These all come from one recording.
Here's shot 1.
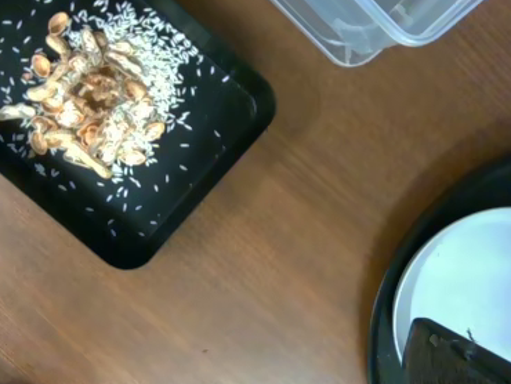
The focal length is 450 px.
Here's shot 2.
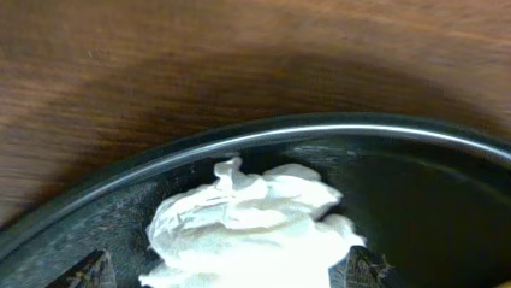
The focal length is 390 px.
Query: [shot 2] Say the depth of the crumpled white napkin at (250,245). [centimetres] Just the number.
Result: 12.4
